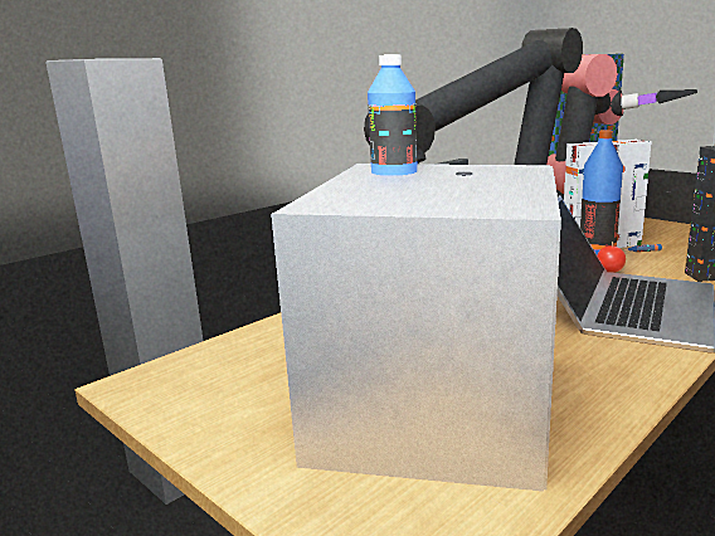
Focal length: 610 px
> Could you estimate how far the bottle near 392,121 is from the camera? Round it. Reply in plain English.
Depth: 0.8 metres.
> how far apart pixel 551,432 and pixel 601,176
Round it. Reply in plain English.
Estimated: 0.8 metres.
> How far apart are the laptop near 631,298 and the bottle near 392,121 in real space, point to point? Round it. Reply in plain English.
My estimate is 0.7 metres.
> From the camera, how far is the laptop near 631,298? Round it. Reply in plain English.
That's 1.2 metres.
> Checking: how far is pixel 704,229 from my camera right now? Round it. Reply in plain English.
Maybe 1.2 metres.
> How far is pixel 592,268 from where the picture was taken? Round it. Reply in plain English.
Close to 1.3 metres.
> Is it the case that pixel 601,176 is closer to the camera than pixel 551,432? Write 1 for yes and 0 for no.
0
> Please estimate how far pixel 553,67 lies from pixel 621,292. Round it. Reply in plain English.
~0.5 metres
